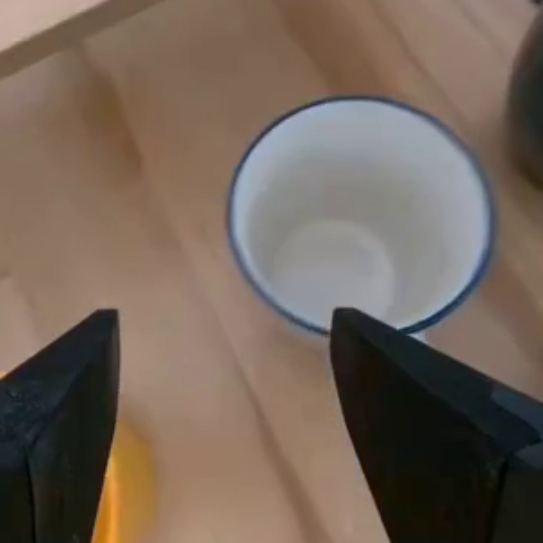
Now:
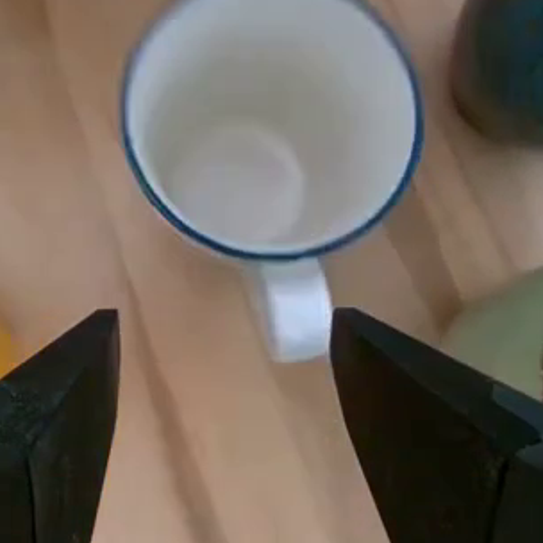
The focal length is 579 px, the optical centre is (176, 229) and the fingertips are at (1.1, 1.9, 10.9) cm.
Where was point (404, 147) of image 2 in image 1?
[482, 223]
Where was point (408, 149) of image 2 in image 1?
[485, 224]
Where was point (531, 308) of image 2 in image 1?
out of view
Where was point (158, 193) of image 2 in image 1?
[266, 291]
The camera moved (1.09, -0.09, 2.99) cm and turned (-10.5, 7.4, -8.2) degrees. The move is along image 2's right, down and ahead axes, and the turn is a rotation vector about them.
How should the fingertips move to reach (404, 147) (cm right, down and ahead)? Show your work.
In image 1: (482, 223)
Lens distortion: small
With the camera's turn undone = (482, 223) rotated by (10.5, -7.4, 8.2) degrees = (400, 156)
Shift in y = 156 - 147 = 9 px, too small to triangulate
Depth by eye ≈ 16.4 cm
Right of the camera = (x - centre x) × depth / focal length = (404 - 176) × 16.4 / 579 = 6.5 cm
Down from the camera = (y - centre y) × depth / focal length = (147 - 229) × 16.4 / 579 = -2.3 cm
From the fingertips = (right, down, depth) - fingertips = (6.5, -2.3, 16.4) - (1.1, 1.9, 10.9) = (5.4, -4.2, 5.5) cm
Is that point where the fingertips would close? no
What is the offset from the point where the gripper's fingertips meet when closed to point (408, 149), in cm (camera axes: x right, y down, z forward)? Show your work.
In image 1: (485, 224)
Lens distortion: small
With the camera's turn undone = (485, 224) rotated by (10.5, -7.4, 8.2) degrees = (403, 157)
Shift in y = 157 - 149 = 8 px, too small to triangulate
Depth by eye ≈ 16.1 cm
Right of the camera = (x - centre x) × depth / focal length = (408 - 176) × 16.1 / 579 = 6.5 cm
Down from the camera = (y - centre y) × depth / focal length = (149 - 229) × 16.1 / 579 = -2.2 cm
From the fingertips = (right, down, depth) - fingertips = (6.5, -2.2, 16.1) - (1.1, 1.9, 10.9) = (5.4, -4.1, 5.2) cm
Is that point where the fingertips would close? no
